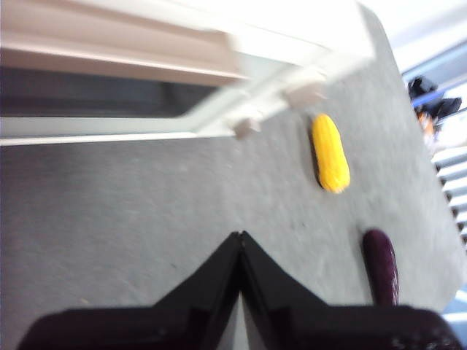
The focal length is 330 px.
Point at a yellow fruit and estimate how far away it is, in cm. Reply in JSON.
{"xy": [334, 174], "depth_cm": 49.9}
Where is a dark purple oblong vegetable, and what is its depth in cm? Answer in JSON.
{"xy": [378, 251], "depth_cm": 52.3}
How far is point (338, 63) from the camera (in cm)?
25.1
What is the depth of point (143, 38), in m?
0.138
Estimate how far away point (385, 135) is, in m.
0.732
